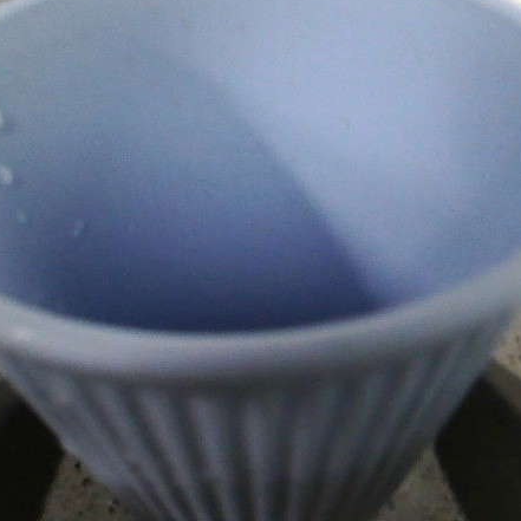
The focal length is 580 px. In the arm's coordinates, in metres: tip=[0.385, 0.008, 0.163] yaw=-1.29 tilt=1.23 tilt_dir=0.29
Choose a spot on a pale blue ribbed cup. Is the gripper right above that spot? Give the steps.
Pale blue ribbed cup: at (242, 204)
Going straight down, the gripper lands at: (261, 382)
Offset right in the image ~ -0.001 m
Offset up in the image ~ 0.027 m
Image right, in the arm's axes = (cos(yaw), sin(yaw)) = (cos(-1.29), sin(-1.29)) = (0.277, -0.961)
Image up, in the arm's axes = (-sin(yaw), cos(yaw)) = (0.961, 0.277)
Move = offset right * image right + offset up * image up = -0.001 * (0.277, -0.961) + 0.027 * (0.961, 0.277) = (0.026, 0.008) m
New position = tip + move = (0.385, 0.008) + (0.026, 0.008) = (0.411, 0.016) m
Distance to move = sqrt(0.026**2 + 0.008**2) = 0.027 m
Lined up (within 0.02 m)? 0.027 >= 0.02, so no
